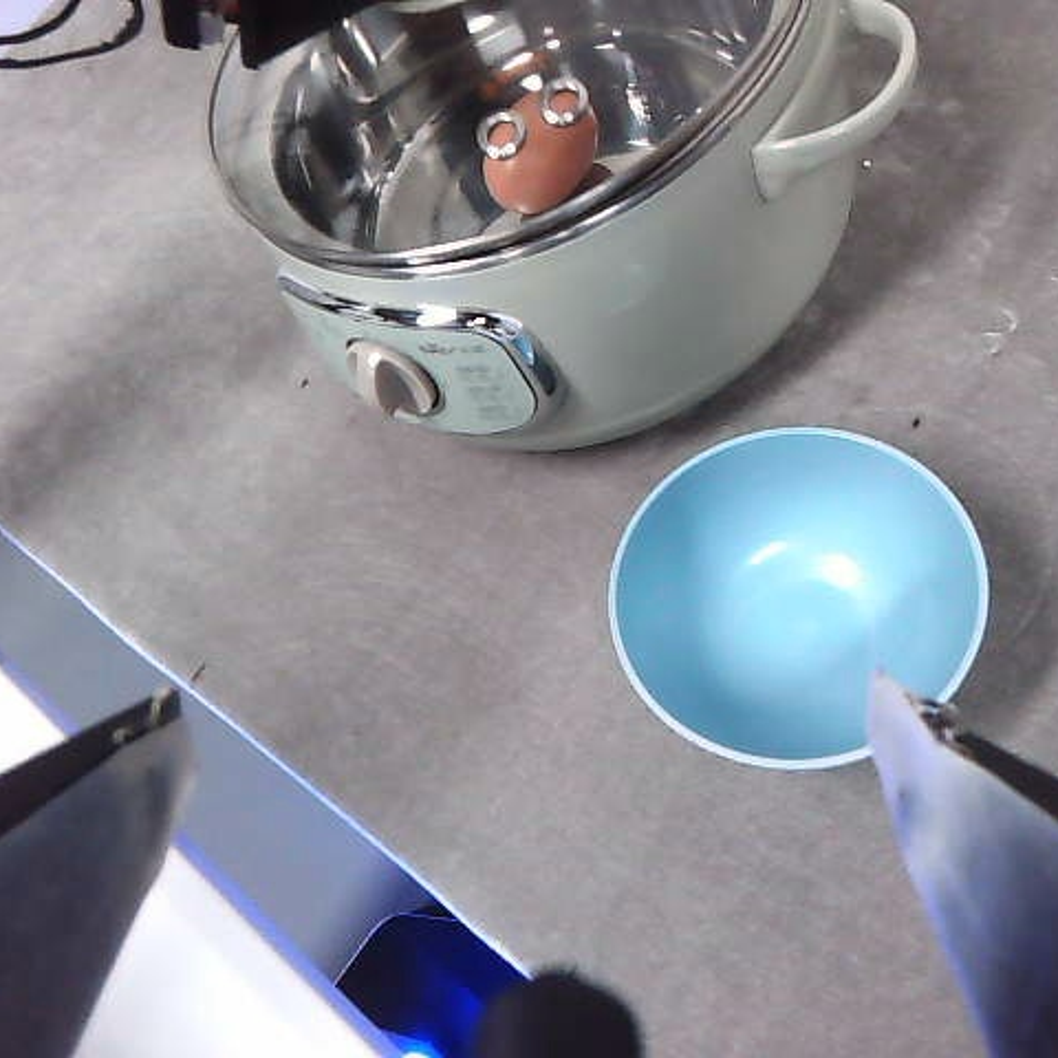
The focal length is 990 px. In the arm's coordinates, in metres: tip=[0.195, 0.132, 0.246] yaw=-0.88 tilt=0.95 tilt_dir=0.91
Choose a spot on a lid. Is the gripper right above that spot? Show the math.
Lid: pixel (391, 133)
Where the gripper would land: (737, 965)
Gap right in the picture ≈ -0.115 m
Gap up in the picture ≈ 0.349 m
Picture right, in the arm's axes = (cos(yaw), sin(yaw)) = (cos(-0.88), sin(-0.88)) = (0.637, -0.771)
Picture up, in the arm's axes = (-sin(yaw), cos(yaw)) = (0.771, 0.637)
Move = gap right × picture right + gap up × picture up = -0.115 × (0.637, -0.771) + 0.349 × (0.771, 0.637) = (0.196, 0.311) m
New position = tip + move = (0.195, 0.132) + (0.196, 0.311) = (0.391, 0.443) m
Length of the move = √(0.196² + 0.311²) = 0.368 m
Lined up (within 0.02 m)? 0.368 ≥ 0.02, so no
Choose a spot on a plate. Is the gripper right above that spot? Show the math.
Plate: pixel (699, 640)
Where the gripper would land: (737, 965)
Gap right in the picture ≈ 0.000 m
Gap up in the picture ≈ 0.108 m
Picture right, in the arm's axes = (cos(yaw), sin(yaw)) = (cos(-0.88), sin(-0.88)) = (0.637, -0.771)
Picture up, in the arm's axes = (-sin(yaw), cos(yaw)) = (0.771, 0.637)
Move = gap right × picture right + gap up × picture up = 0.000 × (0.637, -0.771) + 0.108 × (0.771, 0.637) = (0.083, 0.069) m
New position = tip + move = (0.195, 0.132) + (0.083, 0.069) = (0.278, 0.201) m
Length of the move = √(0.083² + 0.069²) = 0.108 m
Lined up (within 0.02 m)? 0.108 ≥ 0.02, so no
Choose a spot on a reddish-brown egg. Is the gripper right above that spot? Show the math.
Reddish-brown egg: pixel (541, 177)
Where the gripper would land: (737, 965)
Gap right in the picture ≈ -0.043 m
Gap up in the picture ≈ 0.296 m
Picture right, in the arm's axes = (cos(yaw), sin(yaw)) = (cos(-0.88), sin(-0.88)) = (0.637, -0.771)
Picture up, in the arm's axes = (-sin(yaw), cos(yaw)) = (0.771, 0.637)
Move = gap right × picture right + gap up × picture up = -0.043 × (0.637, -0.771) + 0.296 × (0.771, 0.637) = (0.201, 0.222) m
New position = tip + move = (0.195, 0.132) + (0.201, 0.222) = (0.396, 0.354) m
Length of the move = √(0.201² + 0.222²) = 0.299 m
Lined up (within 0.02 m)? 0.299 ≥ 0.02, so no
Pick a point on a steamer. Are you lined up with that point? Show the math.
Steamer: pixel (679, 287)
Where the gripper would land: (737, 965)
Gap right in the picture ≈ 0.013 m (as if seen from straight overhead; perspective puts the point's pixel left of the landing spot)
Gap up in the picture ≈ 0.205 m
Picture right, in the arm's axes = (cos(yaw), sin(yaw)) = (cos(-0.88), sin(-0.88)) = (0.637, -0.771)
Picture up, in the arm's axes = (-sin(yaw), cos(yaw)) = (0.771, 0.637)
Move = gap right × picture right + gap up × picture up = 0.013 × (0.637, -0.771) + 0.205 × (0.771, 0.637) = (0.166, 0.121) m
New position = tip + move = (0.195, 0.132) + (0.166, 0.121) = (0.361, 0.253) m
Length of the move = √(0.166² + 0.121²) = 0.205 m
Lined up (within 0.02 m)? 0.205 ≥ 0.02, so no
